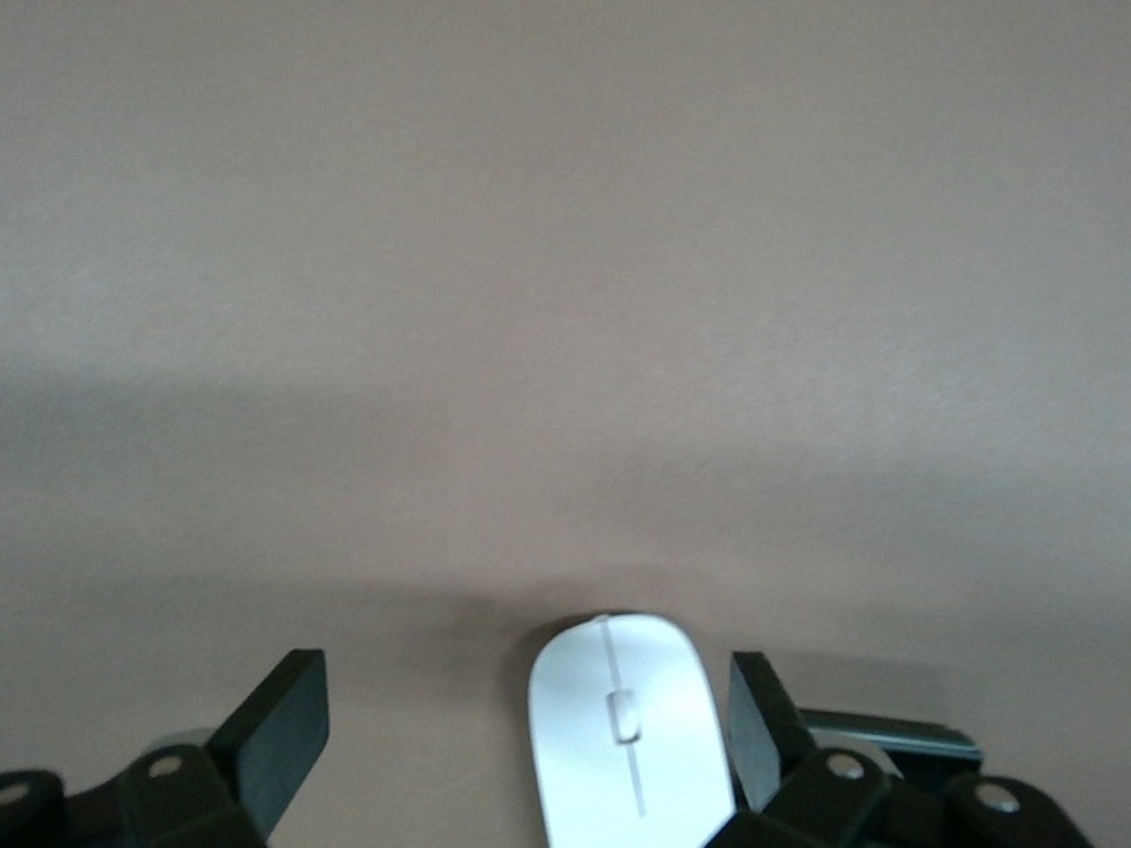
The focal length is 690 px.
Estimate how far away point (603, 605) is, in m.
0.225
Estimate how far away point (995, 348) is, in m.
0.233
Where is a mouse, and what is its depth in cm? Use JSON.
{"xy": [626, 737], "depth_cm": 20.5}
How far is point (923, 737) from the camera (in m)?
0.225
